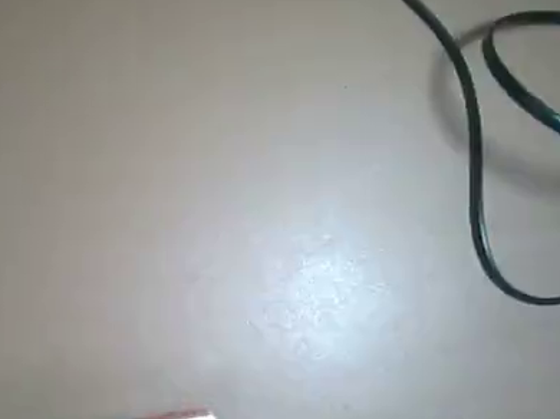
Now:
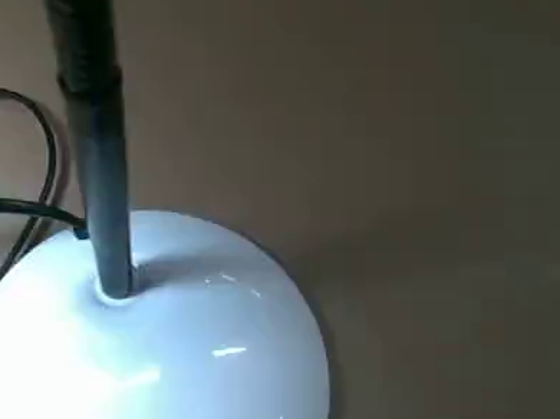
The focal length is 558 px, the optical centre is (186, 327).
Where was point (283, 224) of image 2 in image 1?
out of view
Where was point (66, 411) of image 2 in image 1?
out of view
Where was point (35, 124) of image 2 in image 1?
out of view
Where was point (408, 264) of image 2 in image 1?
out of view
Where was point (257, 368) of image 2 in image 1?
out of view
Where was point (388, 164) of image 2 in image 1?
out of view
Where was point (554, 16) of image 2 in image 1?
out of view
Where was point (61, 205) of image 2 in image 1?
out of view
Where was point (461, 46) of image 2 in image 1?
out of view
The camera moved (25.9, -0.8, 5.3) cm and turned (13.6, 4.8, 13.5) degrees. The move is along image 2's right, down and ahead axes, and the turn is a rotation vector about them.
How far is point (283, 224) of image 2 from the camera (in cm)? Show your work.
Same point in image 1: out of view, so can't triangulate
Depth by eye ≈ 24.0 cm
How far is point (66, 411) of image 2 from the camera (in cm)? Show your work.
Same point in image 1: out of view, so can't triangulate
Depth by eye ≈ 20.1 cm
